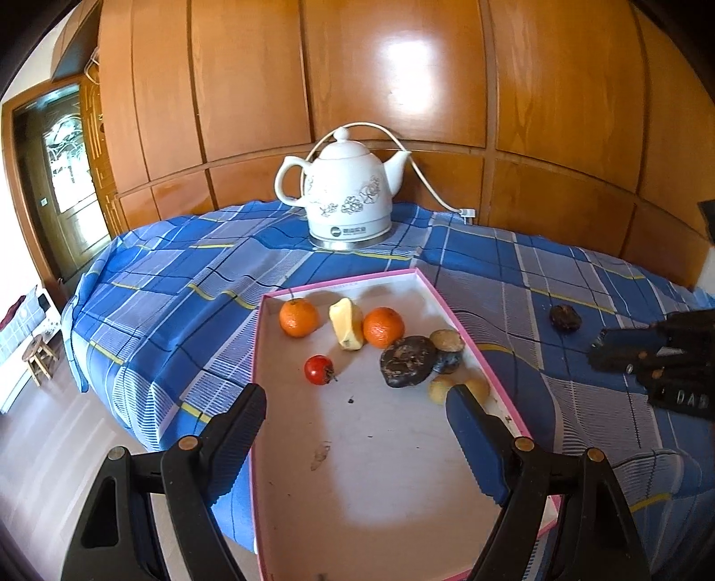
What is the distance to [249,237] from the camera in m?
0.47

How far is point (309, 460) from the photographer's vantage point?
181 mm

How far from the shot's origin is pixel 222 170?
0.66 metres

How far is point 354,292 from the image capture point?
0.33 meters

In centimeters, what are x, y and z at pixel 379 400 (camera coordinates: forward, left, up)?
(22.1, -2.0, -7.4)

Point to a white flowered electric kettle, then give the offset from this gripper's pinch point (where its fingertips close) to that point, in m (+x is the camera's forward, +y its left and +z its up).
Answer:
[346, 199], offset (0.262, 0.012, 0.205)

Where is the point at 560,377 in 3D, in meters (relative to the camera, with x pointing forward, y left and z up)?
(0.219, -0.210, -0.067)

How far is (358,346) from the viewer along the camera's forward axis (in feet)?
0.84

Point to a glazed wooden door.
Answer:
[67, 179]

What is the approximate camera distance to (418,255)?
1.284 feet

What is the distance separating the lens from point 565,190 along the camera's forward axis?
0.41 meters

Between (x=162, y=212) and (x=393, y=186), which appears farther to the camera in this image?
(x=162, y=212)

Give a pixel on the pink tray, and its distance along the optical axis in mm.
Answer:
[264,340], 269 mm

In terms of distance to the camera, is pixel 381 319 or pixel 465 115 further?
pixel 465 115

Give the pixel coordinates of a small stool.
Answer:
[38, 358]

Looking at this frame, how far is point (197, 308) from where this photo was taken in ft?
1.13

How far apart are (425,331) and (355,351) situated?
75 millimetres

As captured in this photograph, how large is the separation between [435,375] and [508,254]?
302mm

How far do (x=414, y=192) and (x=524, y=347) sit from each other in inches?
16.71

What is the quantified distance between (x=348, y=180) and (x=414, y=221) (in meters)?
0.20

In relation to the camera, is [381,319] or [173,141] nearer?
[381,319]

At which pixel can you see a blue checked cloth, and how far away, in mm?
[179, 277], 435 mm
